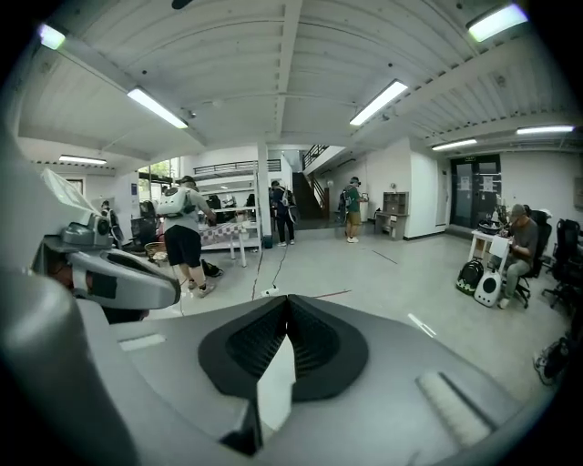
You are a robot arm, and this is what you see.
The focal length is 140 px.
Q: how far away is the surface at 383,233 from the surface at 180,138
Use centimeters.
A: ~606.0 centimeters
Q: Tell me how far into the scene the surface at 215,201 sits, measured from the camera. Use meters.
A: ~3.228 meters
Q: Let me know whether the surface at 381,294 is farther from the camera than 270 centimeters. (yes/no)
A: no
